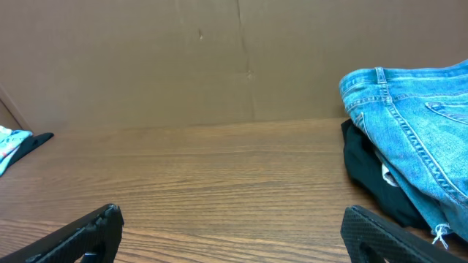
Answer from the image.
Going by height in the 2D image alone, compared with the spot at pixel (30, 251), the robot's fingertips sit higher.
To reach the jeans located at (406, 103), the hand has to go right.
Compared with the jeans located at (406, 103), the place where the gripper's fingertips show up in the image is lower.
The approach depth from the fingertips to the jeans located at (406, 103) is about 0.270 metres.
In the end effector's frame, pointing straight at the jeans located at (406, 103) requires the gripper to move down.
